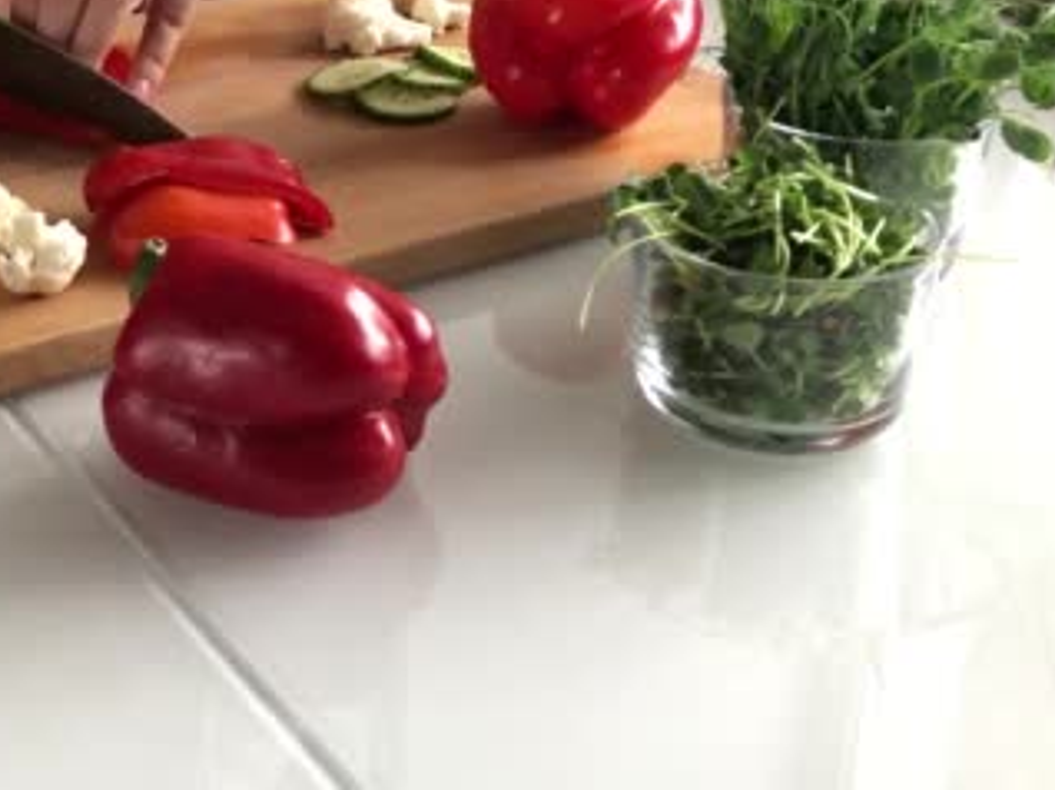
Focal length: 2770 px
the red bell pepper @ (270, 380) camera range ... 32.7 inches.
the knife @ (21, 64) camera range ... 41.8 inches.
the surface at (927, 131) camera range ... 35.5 inches.
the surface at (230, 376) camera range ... 32.8 inches.
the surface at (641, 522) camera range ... 33.2 inches.
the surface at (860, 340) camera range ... 32.7 inches.
